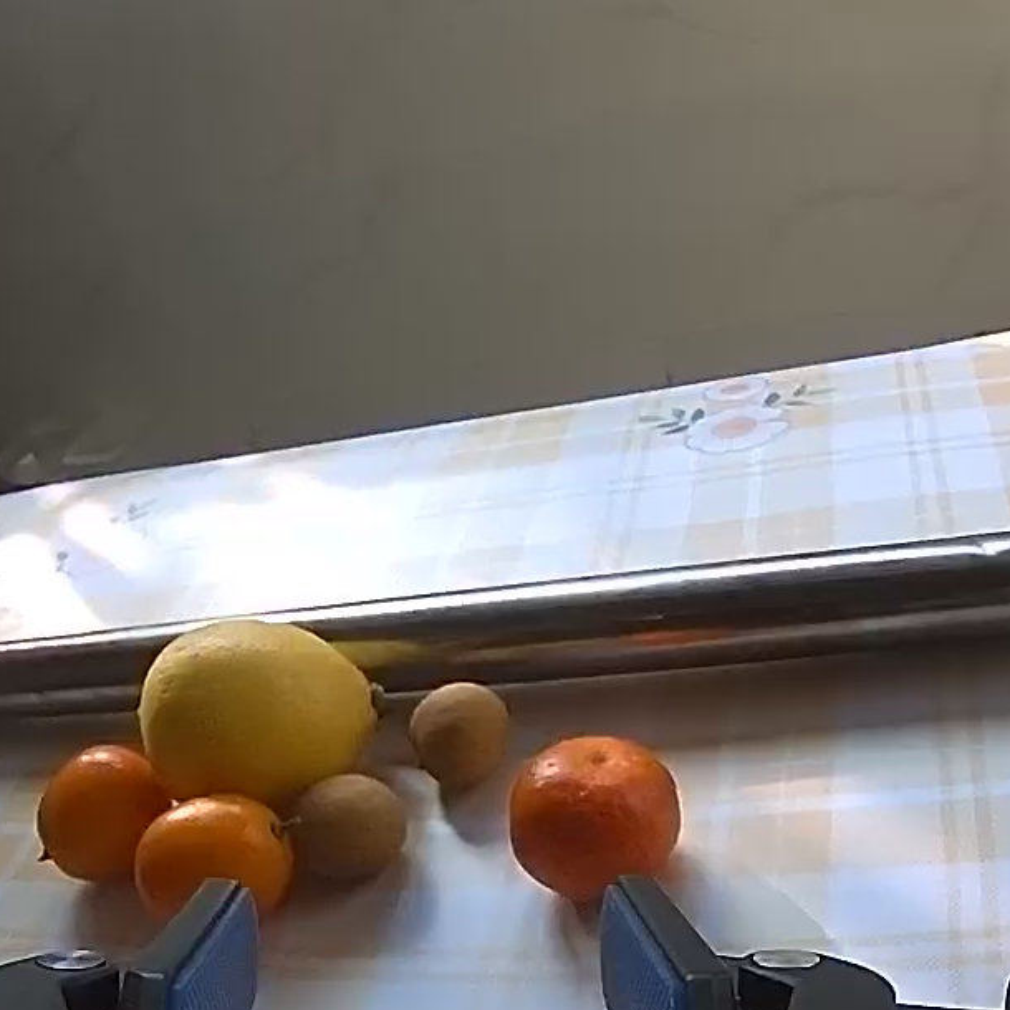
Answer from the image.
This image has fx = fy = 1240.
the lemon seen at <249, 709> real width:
6.2 centimeters.
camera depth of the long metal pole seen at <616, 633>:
33.2 centimeters.
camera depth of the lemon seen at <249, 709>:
31.4 centimeters.
